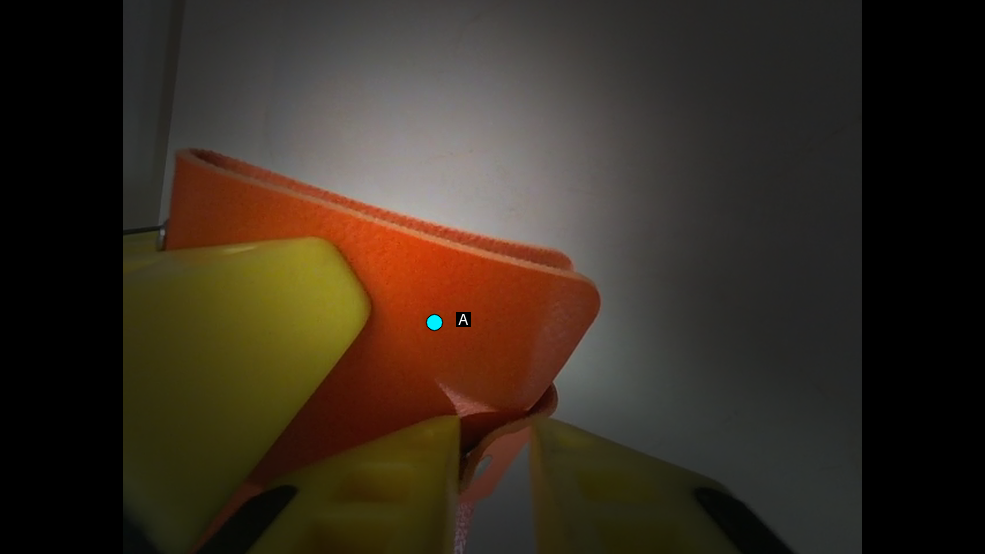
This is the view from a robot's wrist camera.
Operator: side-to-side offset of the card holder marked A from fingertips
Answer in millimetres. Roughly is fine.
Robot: That's 11 mm to the left.
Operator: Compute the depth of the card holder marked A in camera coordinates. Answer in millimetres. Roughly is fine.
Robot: 76 mm or so.
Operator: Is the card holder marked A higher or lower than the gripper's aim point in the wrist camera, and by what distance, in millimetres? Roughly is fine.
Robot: Move 31 mm up.
